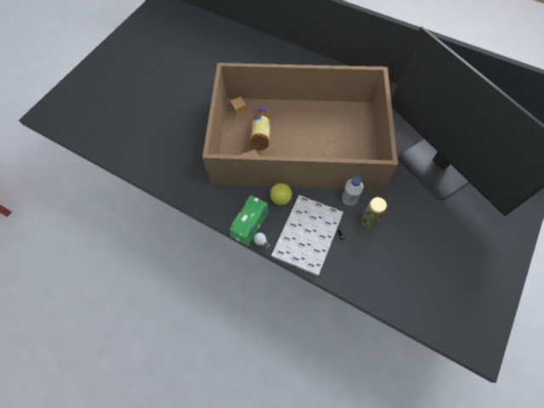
> Along the viewing direction, how far away is the spot at <340, 171>, in metres? Roughly is fine.
1.2 m
> What is the true 3D distance from the spot at <340, 171> to the monitor at <467, 129>, in metres? Roughly is fine.
0.4 m
> What depth does the camera see the book at <308, 235> at, in metres? Roughly is fine.
1.2 m
> distance from camera to the bottle at <353, 190>, in metres? Roughly is fine.
1.2 m
> Give me the depth of the cube at <238, 106>. (in metres) Roughly is fine.
1.4 m
> The monitor at <467, 129>: less than 0.7 m from camera?
No
